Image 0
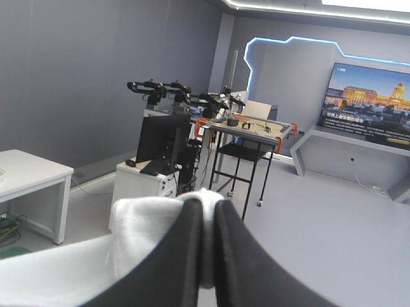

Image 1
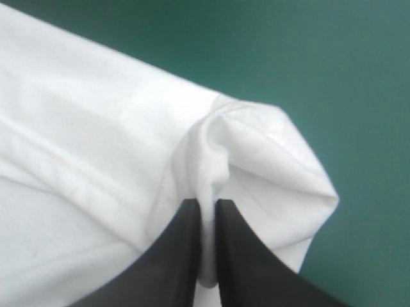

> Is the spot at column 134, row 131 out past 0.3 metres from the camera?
nope
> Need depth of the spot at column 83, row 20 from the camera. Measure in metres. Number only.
0.23
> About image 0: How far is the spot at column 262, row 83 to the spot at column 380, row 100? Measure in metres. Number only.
1.89
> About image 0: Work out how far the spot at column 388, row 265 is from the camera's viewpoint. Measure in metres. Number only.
2.89
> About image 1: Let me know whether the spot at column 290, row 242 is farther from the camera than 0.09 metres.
yep
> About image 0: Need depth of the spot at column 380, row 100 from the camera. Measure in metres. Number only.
4.88
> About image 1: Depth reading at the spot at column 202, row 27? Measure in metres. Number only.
0.22
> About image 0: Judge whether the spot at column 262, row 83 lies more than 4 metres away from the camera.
yep
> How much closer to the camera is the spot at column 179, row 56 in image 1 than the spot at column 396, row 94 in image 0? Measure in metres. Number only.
4.56
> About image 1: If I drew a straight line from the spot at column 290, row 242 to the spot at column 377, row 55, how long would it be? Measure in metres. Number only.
0.13
